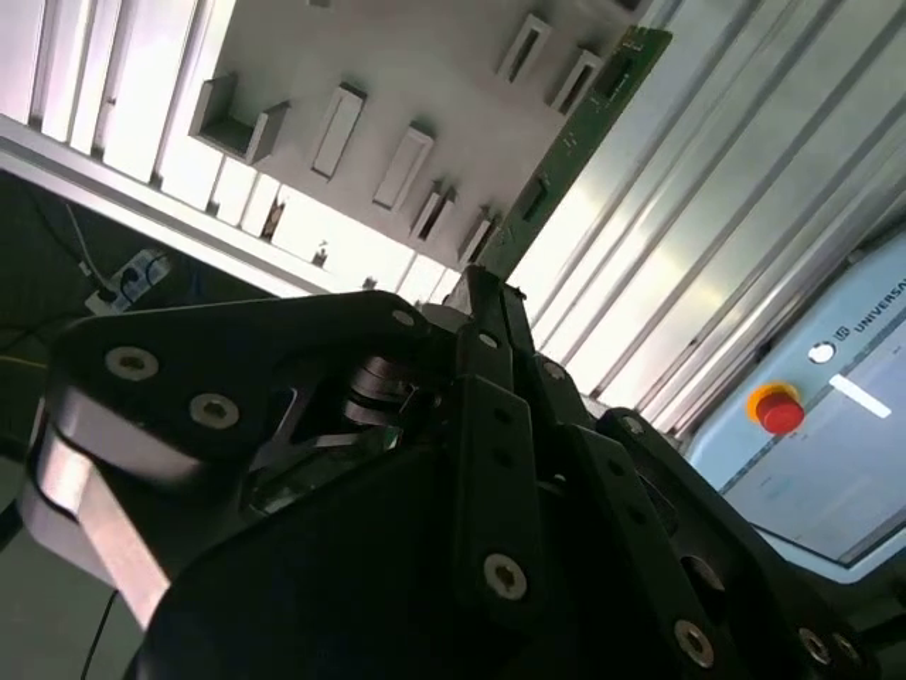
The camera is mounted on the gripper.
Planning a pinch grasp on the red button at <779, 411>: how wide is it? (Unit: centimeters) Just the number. 2.9
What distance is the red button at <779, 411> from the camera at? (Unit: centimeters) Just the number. 39.2
